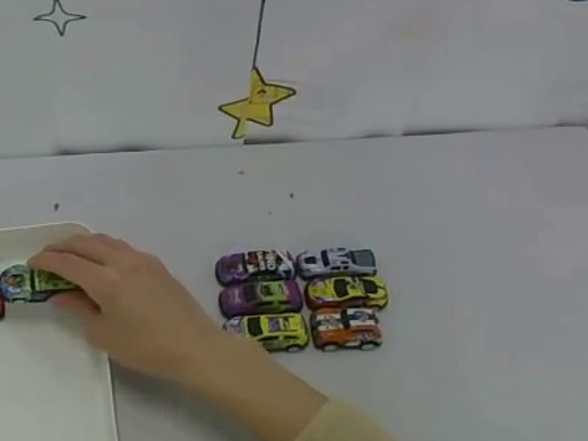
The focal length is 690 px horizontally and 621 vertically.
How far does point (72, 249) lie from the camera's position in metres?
0.454

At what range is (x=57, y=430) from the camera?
0.472 meters

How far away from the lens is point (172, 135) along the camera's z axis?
2.102 feet

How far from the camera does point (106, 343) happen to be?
44.5cm

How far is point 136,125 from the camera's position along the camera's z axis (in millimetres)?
620

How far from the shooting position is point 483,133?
2.429 feet

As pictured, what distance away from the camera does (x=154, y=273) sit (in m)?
0.454

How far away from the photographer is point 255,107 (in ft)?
2.136
